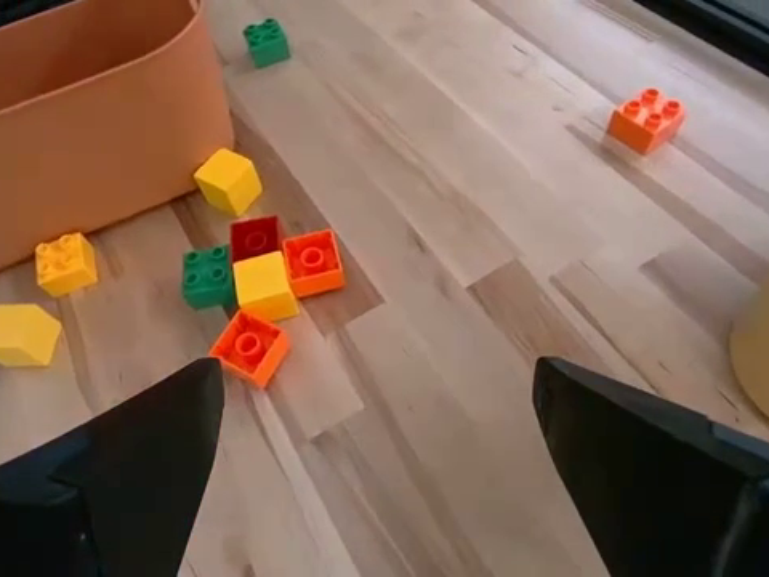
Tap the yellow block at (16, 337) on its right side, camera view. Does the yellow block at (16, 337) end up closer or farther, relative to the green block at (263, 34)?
Farther

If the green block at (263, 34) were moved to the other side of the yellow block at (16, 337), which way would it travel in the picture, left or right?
Left

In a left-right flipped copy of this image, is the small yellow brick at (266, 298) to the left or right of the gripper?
Right

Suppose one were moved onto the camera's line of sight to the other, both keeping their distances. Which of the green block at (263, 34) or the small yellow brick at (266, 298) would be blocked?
The green block

